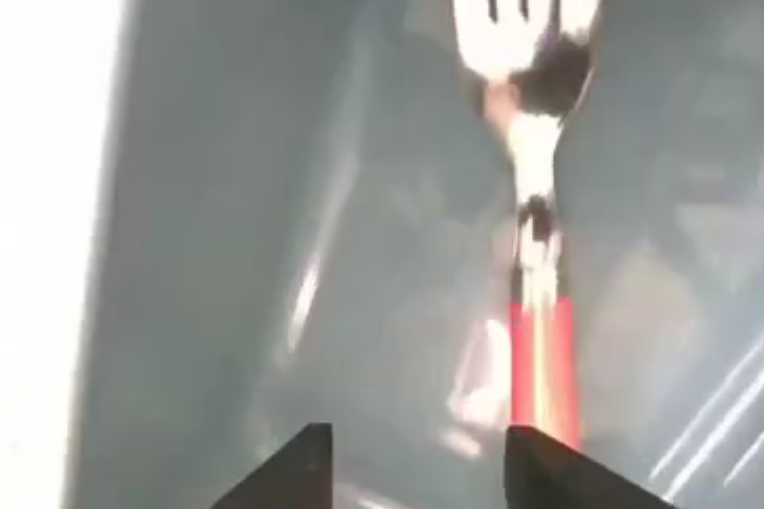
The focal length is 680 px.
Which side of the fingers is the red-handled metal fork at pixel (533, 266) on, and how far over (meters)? Right: 0.031 m.
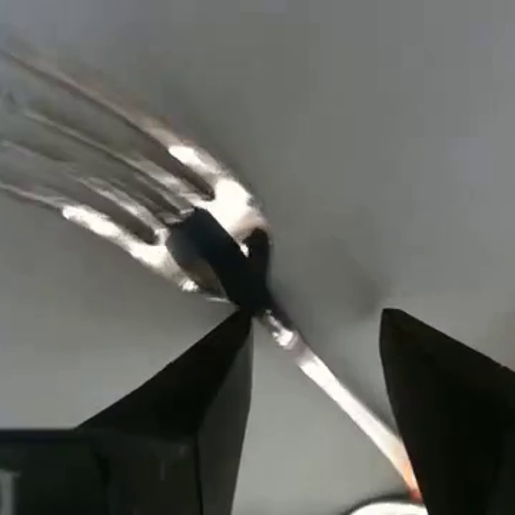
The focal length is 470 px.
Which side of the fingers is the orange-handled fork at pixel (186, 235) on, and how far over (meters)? Left: 0.029 m.
